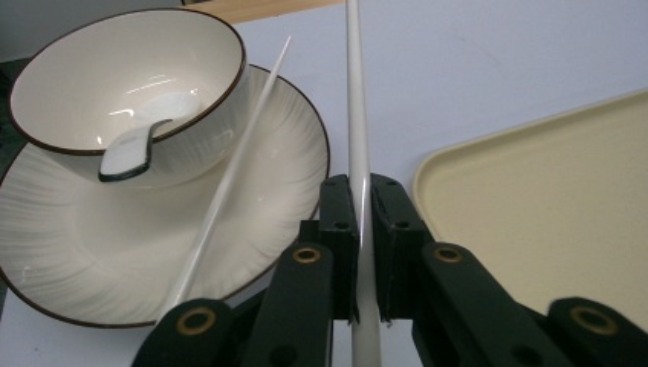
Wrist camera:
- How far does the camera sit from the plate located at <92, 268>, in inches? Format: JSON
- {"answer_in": 7}
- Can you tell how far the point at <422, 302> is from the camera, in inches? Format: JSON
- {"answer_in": 3}
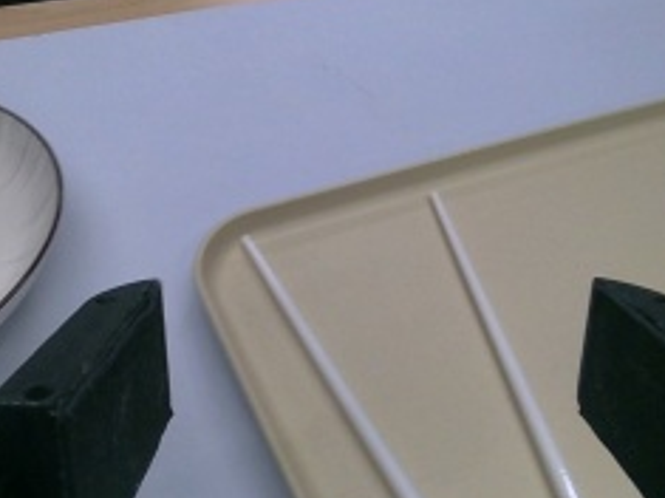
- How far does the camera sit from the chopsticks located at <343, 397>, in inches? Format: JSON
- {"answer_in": 8}
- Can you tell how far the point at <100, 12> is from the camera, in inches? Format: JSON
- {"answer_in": 17}
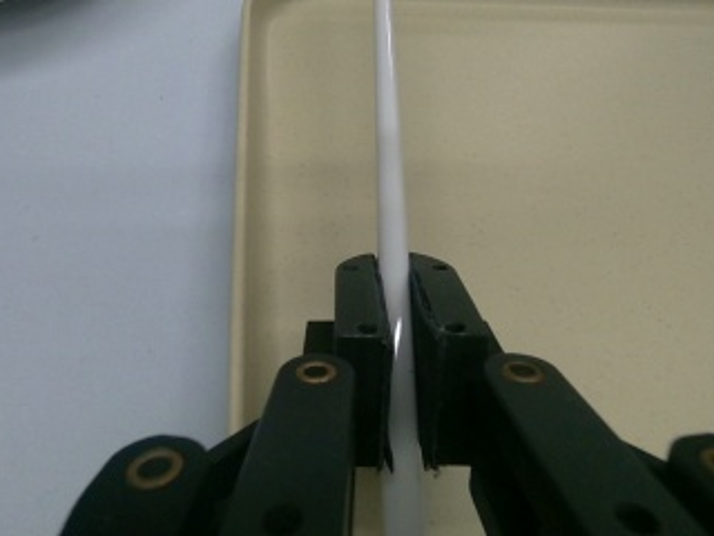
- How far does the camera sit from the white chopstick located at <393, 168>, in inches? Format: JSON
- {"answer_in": 5}
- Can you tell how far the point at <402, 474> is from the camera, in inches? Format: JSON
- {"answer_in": 3}
